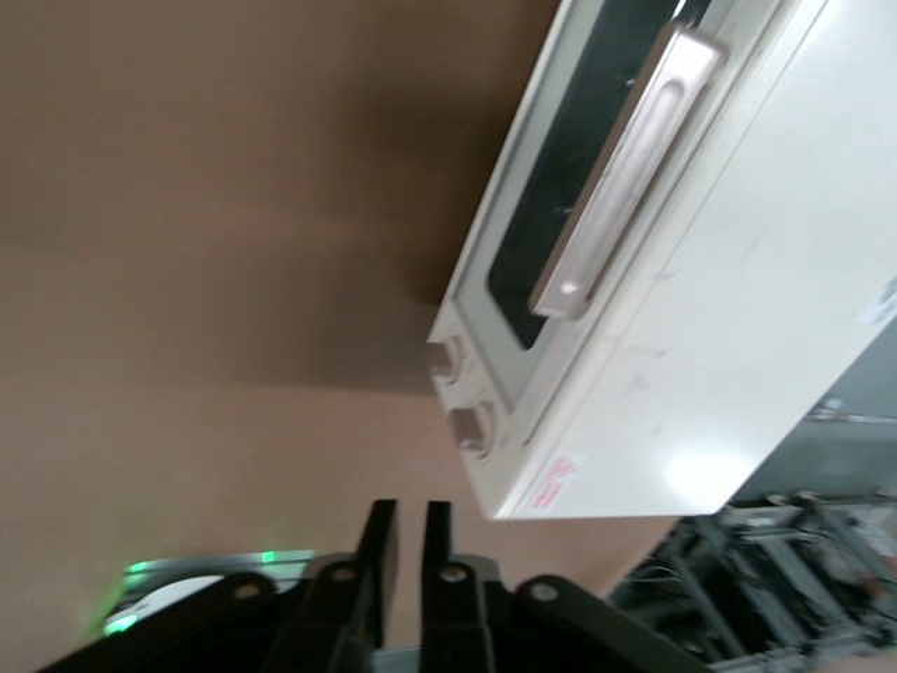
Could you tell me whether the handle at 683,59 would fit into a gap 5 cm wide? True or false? true
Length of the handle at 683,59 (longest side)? 13.0 cm
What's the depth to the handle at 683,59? 20.7 cm
